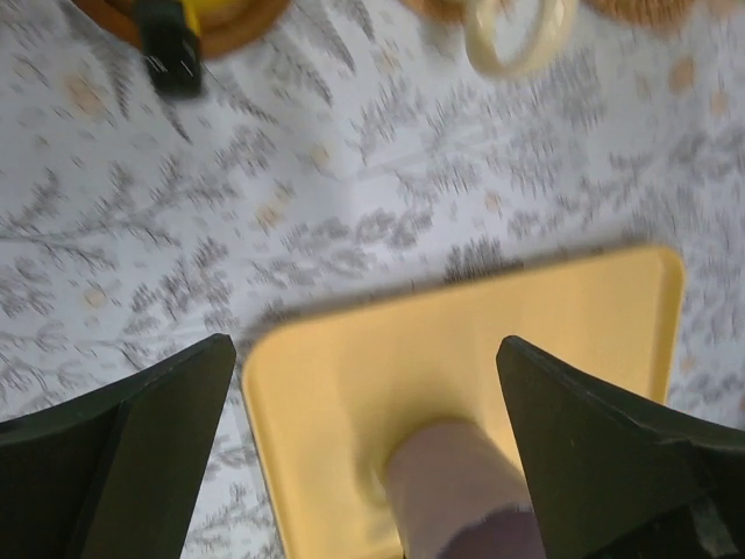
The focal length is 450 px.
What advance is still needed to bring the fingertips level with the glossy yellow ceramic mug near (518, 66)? Roughly 9.9 centimetres ahead of the tips.
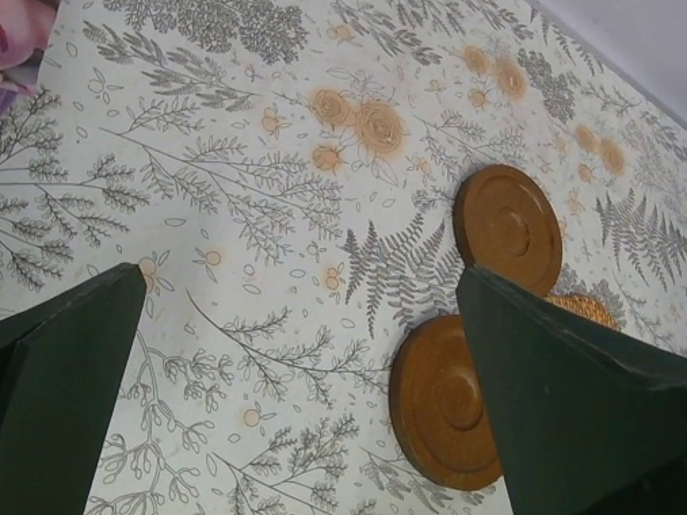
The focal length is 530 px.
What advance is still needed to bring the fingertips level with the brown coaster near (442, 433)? Roughly 2.2 centimetres ahead of the tips.
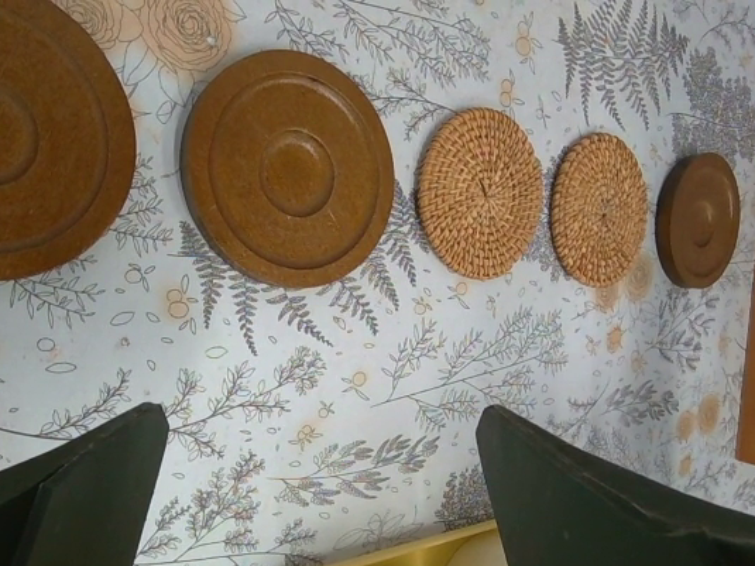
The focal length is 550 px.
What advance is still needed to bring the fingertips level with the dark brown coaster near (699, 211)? Roughly 28.6 centimetres ahead of the tips.
